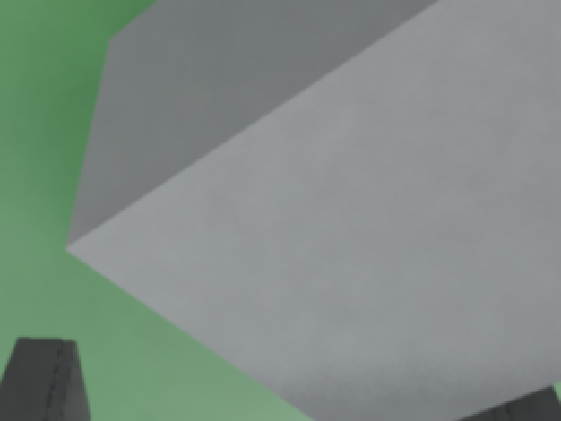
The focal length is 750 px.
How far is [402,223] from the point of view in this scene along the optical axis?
0.238ft

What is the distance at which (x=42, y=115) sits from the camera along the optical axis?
4.30 inches

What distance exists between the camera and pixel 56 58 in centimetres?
10.3

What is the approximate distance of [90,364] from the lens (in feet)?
0.507

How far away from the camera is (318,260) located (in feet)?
0.249

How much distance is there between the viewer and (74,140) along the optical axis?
0.113 m

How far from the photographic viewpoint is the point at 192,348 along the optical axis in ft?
0.499

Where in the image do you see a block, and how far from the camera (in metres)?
(466, 97), 0.063 metres
